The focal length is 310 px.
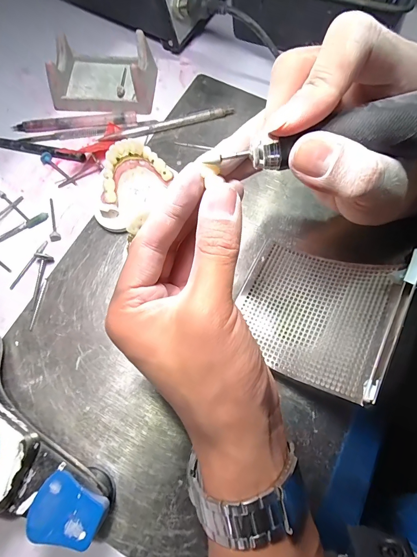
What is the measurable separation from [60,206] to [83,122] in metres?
0.093

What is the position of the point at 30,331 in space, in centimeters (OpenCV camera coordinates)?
(-14.3, 4.2, 25.0)

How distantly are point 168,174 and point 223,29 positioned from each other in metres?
0.216

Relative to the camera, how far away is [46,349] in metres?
0.246

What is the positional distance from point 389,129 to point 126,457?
249 mm

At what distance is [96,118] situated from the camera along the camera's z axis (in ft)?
1.018

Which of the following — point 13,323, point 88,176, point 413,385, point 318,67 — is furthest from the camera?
point 413,385

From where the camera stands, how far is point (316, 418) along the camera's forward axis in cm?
23.1

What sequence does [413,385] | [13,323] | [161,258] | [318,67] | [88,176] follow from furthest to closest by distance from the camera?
[413,385] → [88,176] → [13,323] → [161,258] → [318,67]

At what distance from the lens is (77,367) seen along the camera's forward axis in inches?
9.52

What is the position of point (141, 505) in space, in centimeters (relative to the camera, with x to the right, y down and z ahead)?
(-4.6, 15.6, 21.4)

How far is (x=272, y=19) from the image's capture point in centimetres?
31.9

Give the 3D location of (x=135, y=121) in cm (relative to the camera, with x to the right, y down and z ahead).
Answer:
(-7.5, -16.0, 31.8)

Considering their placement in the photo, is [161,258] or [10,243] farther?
[10,243]

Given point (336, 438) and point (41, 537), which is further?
point (336, 438)

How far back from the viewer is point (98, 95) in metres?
0.320

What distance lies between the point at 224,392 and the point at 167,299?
0.050 meters

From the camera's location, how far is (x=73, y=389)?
0.776 feet

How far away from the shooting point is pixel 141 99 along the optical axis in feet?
1.013

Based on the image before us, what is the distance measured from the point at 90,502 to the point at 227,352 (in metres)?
0.133

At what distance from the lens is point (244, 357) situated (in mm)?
137

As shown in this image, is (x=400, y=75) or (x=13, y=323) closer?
(x=400, y=75)

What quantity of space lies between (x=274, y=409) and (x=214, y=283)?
0.074 meters
